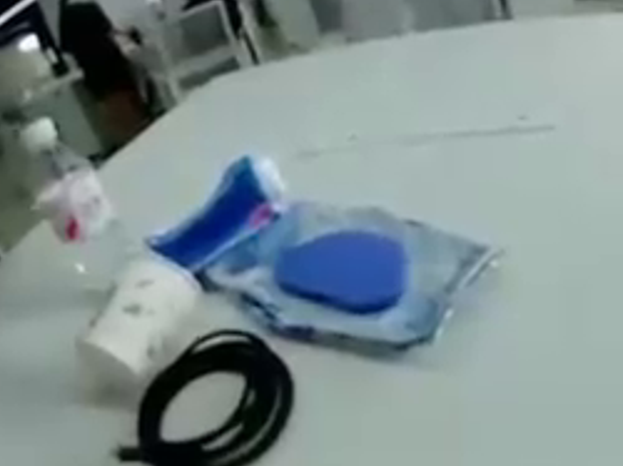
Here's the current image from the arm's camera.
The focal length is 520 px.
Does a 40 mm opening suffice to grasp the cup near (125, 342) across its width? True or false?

False.

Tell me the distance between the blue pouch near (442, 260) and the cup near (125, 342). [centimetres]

About 21.9 cm.

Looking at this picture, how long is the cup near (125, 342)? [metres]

About 0.098 m.

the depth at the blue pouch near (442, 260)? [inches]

About 13.3 in.

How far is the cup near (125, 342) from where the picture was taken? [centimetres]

About 33.7 cm.

